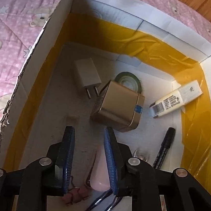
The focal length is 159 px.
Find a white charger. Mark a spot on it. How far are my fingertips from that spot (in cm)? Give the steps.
Where the fingertips would meet: pixel (87, 131), depth ≈ 13.1 cm
White charger: pixel (88, 74), depth ≈ 21.7 cm
Forward = object depth - fingertip depth = 21.7 - 13.1 = 8.6 cm
Right of the fingertips ≈ 0.2 cm
Down from the fingertips ≈ -5.6 cm
Straight-line distance = √(forward² + right² + down²) = √(8.6² + 0.2² + (-5.6)²) = 10.3 cm
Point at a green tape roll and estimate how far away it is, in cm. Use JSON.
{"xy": [128, 81], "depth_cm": 24.6}
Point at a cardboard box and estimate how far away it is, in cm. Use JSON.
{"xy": [141, 23], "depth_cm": 17.7}
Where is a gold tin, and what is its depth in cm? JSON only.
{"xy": [118, 107], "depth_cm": 18.1}
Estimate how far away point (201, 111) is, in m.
0.192
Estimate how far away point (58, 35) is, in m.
0.170
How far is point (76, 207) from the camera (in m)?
0.166
